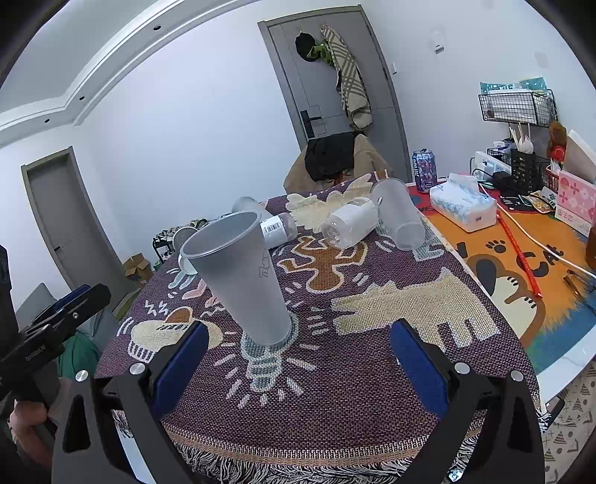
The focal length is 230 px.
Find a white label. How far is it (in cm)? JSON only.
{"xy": [274, 232], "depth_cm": 45.9}
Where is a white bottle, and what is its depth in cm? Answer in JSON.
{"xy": [352, 220], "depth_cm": 37.8}
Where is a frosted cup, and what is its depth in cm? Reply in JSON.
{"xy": [228, 254], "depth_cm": 18.4}
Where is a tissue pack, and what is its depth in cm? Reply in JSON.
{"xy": [470, 209], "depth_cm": 31.4}
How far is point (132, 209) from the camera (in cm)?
202.5
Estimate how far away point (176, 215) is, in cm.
205.7
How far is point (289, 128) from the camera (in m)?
1.643
